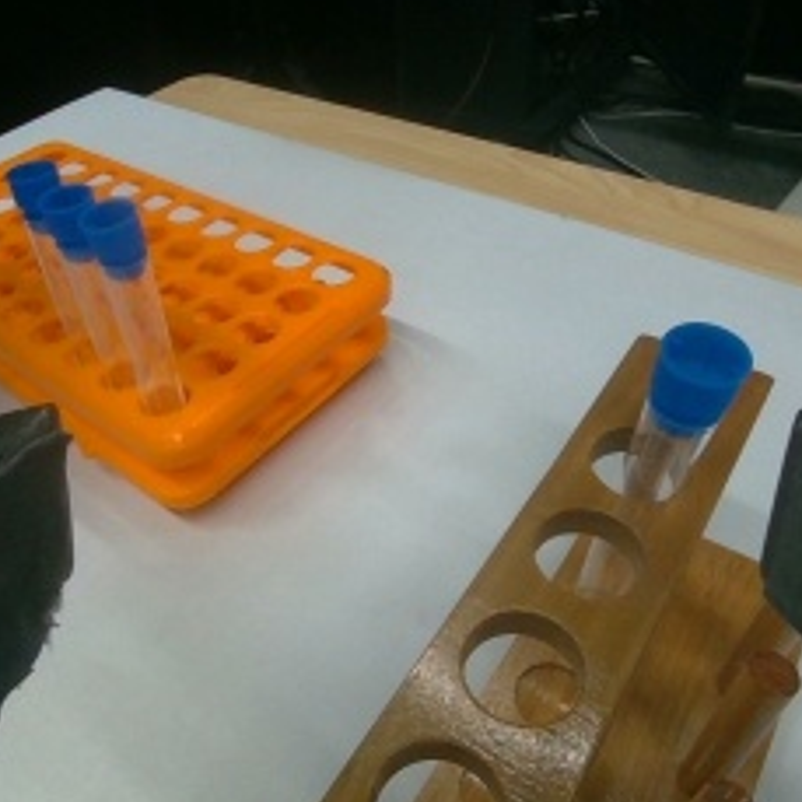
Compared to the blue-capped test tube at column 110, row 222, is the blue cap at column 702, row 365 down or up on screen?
down

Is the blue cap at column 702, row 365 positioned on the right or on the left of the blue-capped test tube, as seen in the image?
right

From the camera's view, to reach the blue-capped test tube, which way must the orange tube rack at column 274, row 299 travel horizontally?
left

